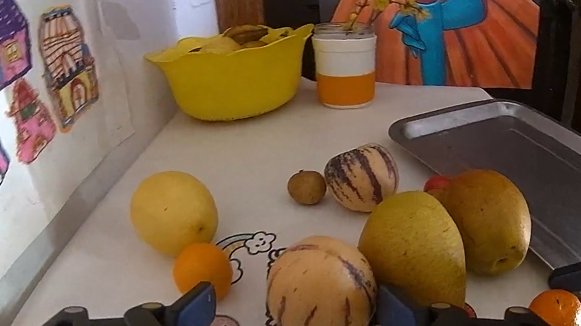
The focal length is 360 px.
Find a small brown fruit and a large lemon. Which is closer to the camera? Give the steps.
Small brown fruit: at (305, 187), depth ≈ 25.7 cm
Large lemon: at (173, 211), depth ≈ 19.9 cm
Depths: 19.9 < 25.7
Closer: large lemon
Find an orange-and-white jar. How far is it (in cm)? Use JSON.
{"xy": [345, 71], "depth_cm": 40.9}
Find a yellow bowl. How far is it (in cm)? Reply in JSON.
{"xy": [235, 85], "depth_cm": 37.4}
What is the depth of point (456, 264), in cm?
15.2
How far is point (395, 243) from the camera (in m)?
0.158
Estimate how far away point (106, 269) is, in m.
0.213
